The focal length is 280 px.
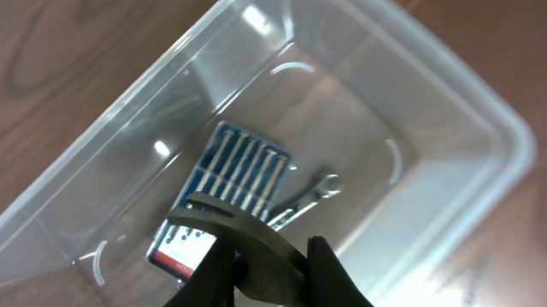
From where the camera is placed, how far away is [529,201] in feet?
0.75

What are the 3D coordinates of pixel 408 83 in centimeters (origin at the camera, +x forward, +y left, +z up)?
(19.3, -9.4, 4.9)

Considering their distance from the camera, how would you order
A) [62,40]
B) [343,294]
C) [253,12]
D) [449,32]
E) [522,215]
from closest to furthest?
[343,294] < [253,12] < [522,215] < [449,32] < [62,40]

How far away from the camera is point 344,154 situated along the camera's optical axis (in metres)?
0.24

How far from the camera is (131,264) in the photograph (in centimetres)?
24.7

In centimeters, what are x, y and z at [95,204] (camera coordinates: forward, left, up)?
(23.2, 14.8, -4.3)

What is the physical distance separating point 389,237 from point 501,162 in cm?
11.4

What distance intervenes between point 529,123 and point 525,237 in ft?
0.32

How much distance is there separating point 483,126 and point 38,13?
1.308 ft

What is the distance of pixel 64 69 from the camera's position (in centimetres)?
27.3

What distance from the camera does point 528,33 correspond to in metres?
0.24

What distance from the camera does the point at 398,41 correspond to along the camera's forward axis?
6.58 inches

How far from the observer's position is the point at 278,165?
23.2 cm

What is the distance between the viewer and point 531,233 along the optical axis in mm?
226

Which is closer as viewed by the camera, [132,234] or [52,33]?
[132,234]

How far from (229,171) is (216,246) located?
149 mm

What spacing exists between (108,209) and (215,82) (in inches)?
5.88

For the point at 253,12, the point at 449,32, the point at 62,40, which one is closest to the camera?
the point at 253,12

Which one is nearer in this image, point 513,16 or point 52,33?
point 513,16

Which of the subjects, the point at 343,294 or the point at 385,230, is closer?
the point at 343,294

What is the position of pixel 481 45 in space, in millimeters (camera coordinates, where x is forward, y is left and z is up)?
(245, -186, 97)

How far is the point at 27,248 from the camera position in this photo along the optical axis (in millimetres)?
194

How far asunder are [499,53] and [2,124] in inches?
18.49
